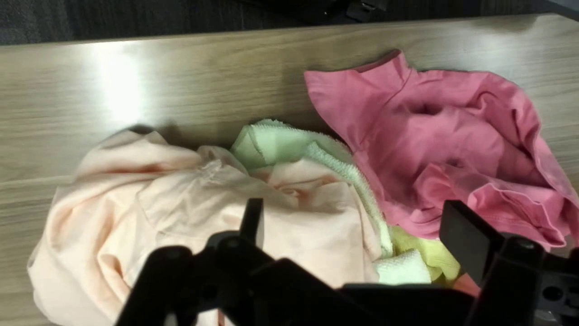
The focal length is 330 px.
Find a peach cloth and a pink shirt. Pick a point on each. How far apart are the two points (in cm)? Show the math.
Peach cloth: pixel (189, 199), depth ≈ 22.0 cm
Pink shirt: pixel (434, 140), depth ≈ 28.5 cm
Gap across the image ≈ 19.5 cm
Depth gap = 28.5 - 22.0 = 6.5 cm
Total distance = √(gap across the image² + depth gap²) = √(19.5² + 6.5²) = 20.6 cm
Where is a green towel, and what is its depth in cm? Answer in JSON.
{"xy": [280, 142], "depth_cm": 27.5}
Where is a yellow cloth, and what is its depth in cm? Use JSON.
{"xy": [436, 253], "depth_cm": 31.9}
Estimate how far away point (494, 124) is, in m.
0.317
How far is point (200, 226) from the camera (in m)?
0.211
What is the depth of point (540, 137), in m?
0.313
